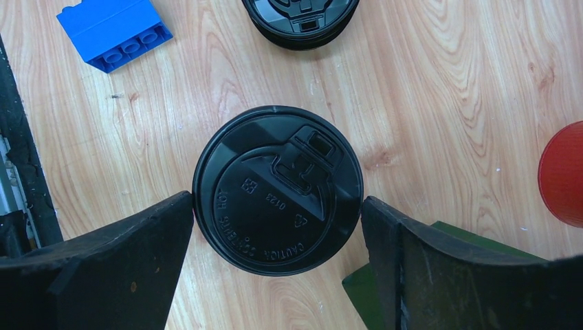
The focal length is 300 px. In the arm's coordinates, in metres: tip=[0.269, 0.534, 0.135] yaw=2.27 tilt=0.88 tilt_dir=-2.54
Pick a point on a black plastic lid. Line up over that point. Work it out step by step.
Black plastic lid: at (278, 180)
Where the gripper would land: (276, 198)
Error right in the image: about 0.000 m
Error up in the image: about 0.011 m
Image right, in the arm's axes = (cos(yaw), sin(yaw)) = (cos(2.27), sin(2.27)) = (-0.644, 0.765)
Image up, in the arm's axes = (-sin(yaw), cos(yaw)) = (-0.765, -0.644)
Move = error right * image right + error up * image up = 0.000 * (-0.644, 0.765) + 0.011 * (-0.765, -0.644) = (-0.008, -0.007) m
Goal = tip + move = (0.269, 0.534) + (-0.008, -0.007) = (0.261, 0.527) m
Distance to move = sqrt((-0.008)^2 + (-0.007)^2) = 0.011 m
Lined up before the move (within 0.02 m)? 0.011 < 0.02, so yes
